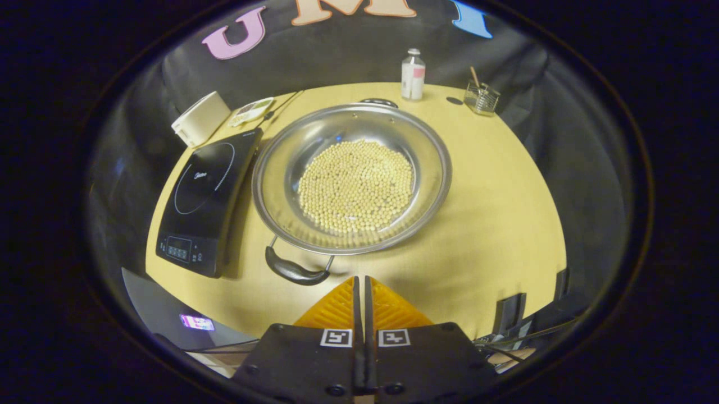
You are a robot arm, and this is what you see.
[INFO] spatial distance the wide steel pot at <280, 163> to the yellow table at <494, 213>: 38.4 centimetres
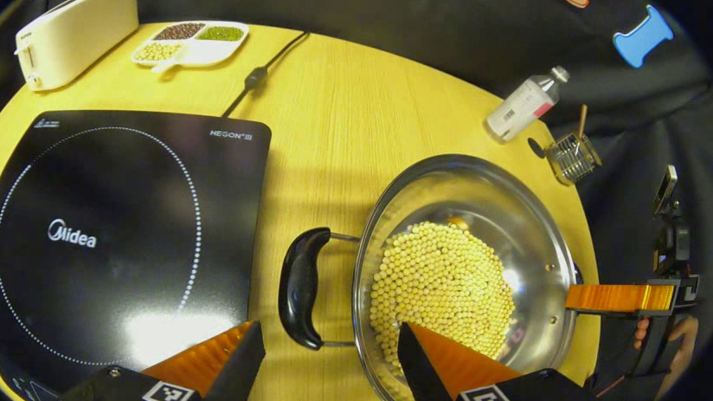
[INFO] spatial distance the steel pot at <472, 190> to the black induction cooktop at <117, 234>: 32.0 centimetres
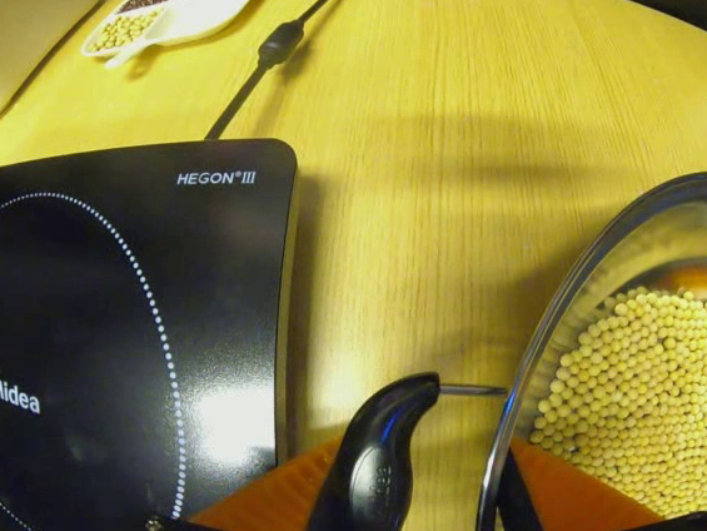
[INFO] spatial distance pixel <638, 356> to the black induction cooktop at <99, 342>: 25.0 centimetres
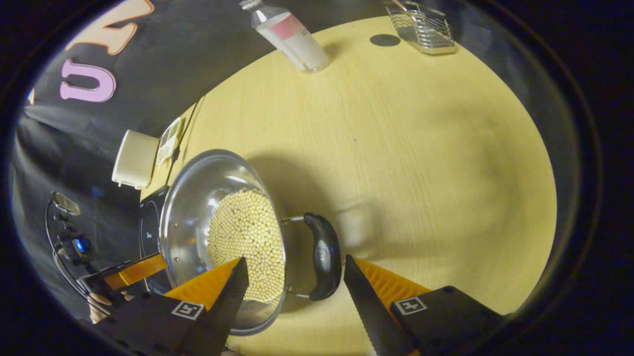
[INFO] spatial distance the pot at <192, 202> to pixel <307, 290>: 24.4 centimetres
